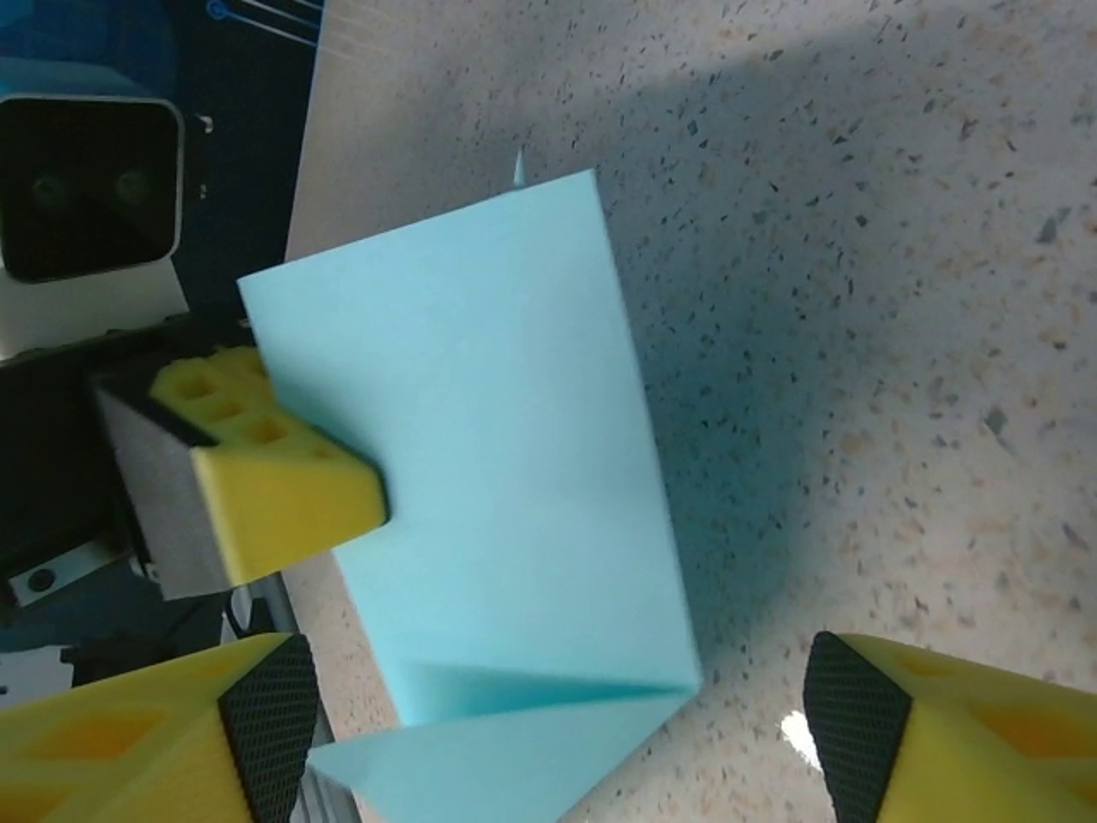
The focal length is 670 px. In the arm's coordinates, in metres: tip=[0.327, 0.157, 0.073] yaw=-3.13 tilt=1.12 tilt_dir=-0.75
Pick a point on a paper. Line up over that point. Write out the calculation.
Paper: pixel (497, 463)
Going straight down, the gripper lands at: (852, 635)
Offset right in the picture ~ -0.034 m
Offset up in the picture ~ 0.033 m
Picture right, in the arm's axes = (cos(yaw), sin(yaw)) = (cos(-3.13), sin(-3.13)) = (-1.000, -0.012)
Picture up, in the arm's axes = (-sin(yaw), cos(yaw)) = (0.012, -1.000)
Move = offset right * picture right + offset up * picture up = -0.034 * (-1.000, -0.012) + 0.033 * (0.012, -1.000) = (0.034, -0.033) m
New position = tip + move = (0.327, 0.157) + (0.034, -0.033) = (0.361, 0.124) m
Distance to move = sqrt(0.034**2 + (-0.033)**2) = 0.047 m
Already lined up (within 0.02 m)? 0.047 >= 0.02, so no
